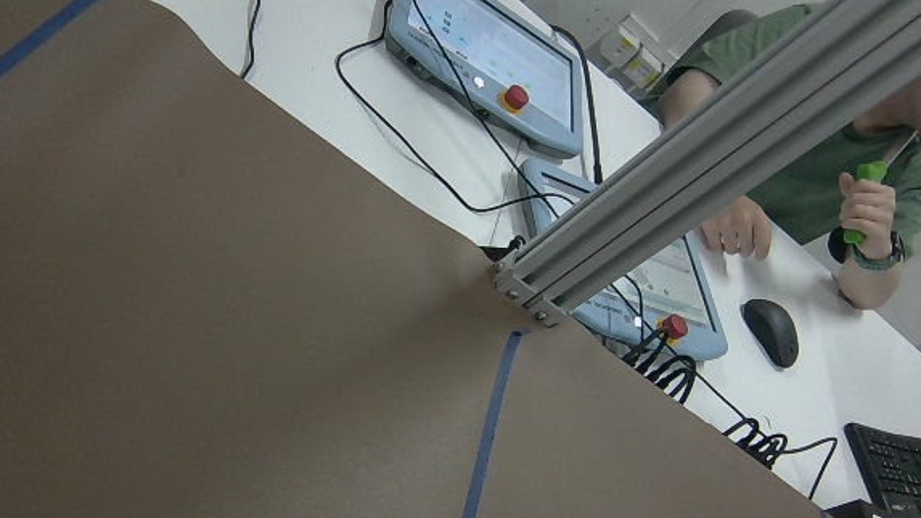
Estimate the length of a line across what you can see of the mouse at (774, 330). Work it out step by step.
True size ≈ 10.2 cm
Endpoints: (754, 300), (795, 359)
Apparent size = √((795 − 754)² + (359 − 300)²) = 72 px
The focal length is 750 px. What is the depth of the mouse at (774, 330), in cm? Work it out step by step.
Depth = focal length × true size / apparent size = 750 × 10.2 / 72 = 106.2 cm
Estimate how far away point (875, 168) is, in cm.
109.3
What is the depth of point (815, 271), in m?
1.315
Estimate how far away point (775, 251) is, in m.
1.252
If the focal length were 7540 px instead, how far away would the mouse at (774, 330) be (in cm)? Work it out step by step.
Depth = focal length × true size / apparent size = 7540 × 10.2 / 72 = 1068.2 cm
